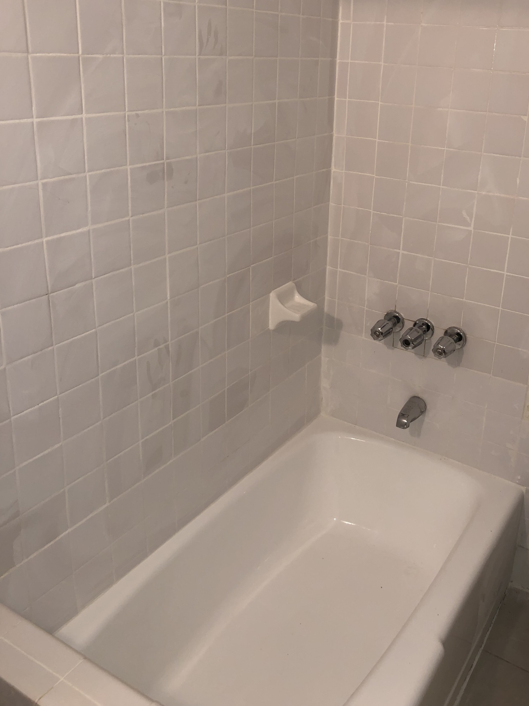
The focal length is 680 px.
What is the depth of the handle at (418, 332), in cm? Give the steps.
Endpoints: (430, 321), (404, 349)
Real span ≈ 11.7 cm
Span in the image = sqrt((430 - 404)^2 + (349 - 321)^2) = 38 px
Depth = focal length * real span / span in the image = 680 * 11.7 / 38 = 209.4 cm
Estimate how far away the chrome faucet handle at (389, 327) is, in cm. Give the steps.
Endpoints: (374, 340), (401, 314)
Real span ≈ 11.7 cm
Span in the image = sqrt((401 - 374)^2 + (340 - 314)^2) = 37 px
Depth = focal length * real span / span in the image = 680 * 11.7 / 37 = 215.0 cm
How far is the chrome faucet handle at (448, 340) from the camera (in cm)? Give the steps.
Endpoints: (432, 352), (464, 332)
Real span ≈ 11.3 cm
Span in the image = sqrt((464 - 432)^2 + (352 - 332)^2) = 38 px
Depth = focal length * real span / span in the image = 680 * 11.3 / 38 = 202.2 cm
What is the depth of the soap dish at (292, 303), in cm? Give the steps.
Endpoints: (271, 330), (315, 303)
Real span ≈ 15.5 cm
Span in the image = sqrt((315 - 271)^2 + (330 - 303)^2) = 52 px
Depth = focal length * real span / span in the image = 680 * 15.5 / 52 = 202.7 cm
